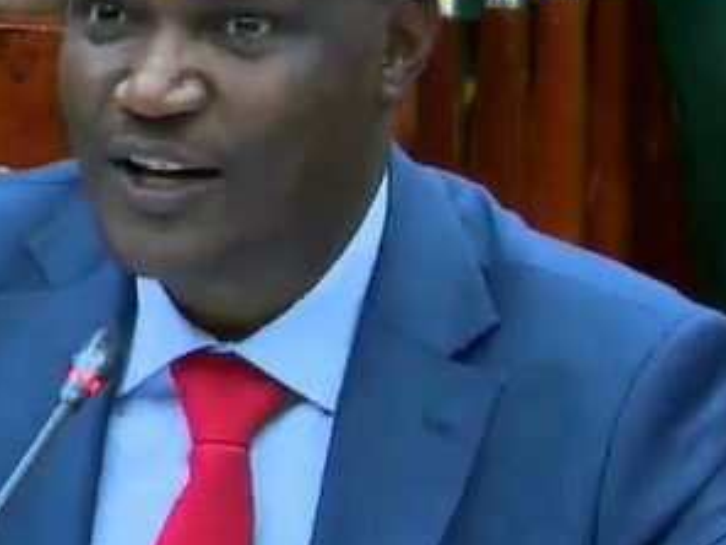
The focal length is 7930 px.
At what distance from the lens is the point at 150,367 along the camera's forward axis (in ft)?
16.0

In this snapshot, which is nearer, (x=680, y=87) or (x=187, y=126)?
(x=187, y=126)

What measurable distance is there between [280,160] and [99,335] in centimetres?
18

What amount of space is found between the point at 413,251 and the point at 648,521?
31cm

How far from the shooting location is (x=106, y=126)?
185 inches

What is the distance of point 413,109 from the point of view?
8.86m

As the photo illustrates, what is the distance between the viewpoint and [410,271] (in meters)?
4.87

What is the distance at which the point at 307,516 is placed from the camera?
477 centimetres

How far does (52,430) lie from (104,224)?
23 centimetres

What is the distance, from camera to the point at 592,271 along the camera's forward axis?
4921 mm

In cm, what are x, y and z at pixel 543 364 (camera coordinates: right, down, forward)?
(11, 6, 480)

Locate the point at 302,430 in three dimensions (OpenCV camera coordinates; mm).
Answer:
(-37, 96, 4837)

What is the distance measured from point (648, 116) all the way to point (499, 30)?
598 mm

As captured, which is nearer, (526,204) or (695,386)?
(695,386)

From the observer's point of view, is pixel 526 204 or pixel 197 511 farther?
pixel 526 204

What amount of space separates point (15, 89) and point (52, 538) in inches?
134

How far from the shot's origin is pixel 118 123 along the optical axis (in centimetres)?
468

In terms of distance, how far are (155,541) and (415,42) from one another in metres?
0.38

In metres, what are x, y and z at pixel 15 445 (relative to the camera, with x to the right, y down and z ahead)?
(-0.21, 0.11, 4.86)

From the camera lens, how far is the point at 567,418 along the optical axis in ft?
15.6

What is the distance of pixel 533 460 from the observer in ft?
15.5
